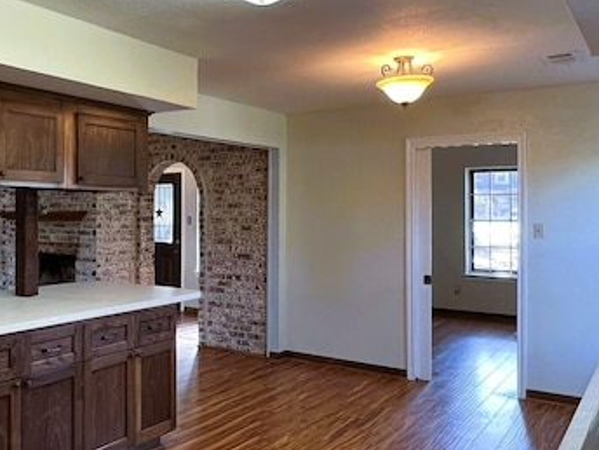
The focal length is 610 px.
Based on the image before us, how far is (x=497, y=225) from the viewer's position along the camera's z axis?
8.96 metres

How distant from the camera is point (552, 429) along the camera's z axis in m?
4.46

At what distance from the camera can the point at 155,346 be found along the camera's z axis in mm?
3569

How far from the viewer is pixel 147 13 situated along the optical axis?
9.10 feet

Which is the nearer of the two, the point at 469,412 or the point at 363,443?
the point at 363,443

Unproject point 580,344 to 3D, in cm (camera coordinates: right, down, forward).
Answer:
(205, 88, 502)

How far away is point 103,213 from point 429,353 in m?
3.33

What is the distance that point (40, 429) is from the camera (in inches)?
113

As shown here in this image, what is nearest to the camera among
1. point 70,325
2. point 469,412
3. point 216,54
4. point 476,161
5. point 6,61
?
point 6,61

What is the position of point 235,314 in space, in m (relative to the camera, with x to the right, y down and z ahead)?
(-0.69, 0.93, 6.40)

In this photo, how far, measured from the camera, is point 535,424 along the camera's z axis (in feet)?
15.0

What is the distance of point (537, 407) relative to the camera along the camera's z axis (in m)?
4.98

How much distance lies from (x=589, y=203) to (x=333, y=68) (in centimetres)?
225

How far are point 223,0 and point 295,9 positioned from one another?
355 mm

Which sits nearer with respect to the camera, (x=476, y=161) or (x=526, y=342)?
(x=526, y=342)

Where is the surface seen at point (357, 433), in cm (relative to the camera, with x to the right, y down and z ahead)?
(36, 137, 421)

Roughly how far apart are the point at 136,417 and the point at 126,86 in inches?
73.6

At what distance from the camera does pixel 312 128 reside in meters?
6.01

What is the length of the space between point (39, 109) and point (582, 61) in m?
3.37

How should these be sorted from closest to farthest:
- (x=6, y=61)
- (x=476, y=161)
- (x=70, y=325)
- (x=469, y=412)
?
(x=6, y=61) → (x=70, y=325) → (x=469, y=412) → (x=476, y=161)

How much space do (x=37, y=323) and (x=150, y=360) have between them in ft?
2.96

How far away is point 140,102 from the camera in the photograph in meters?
3.45
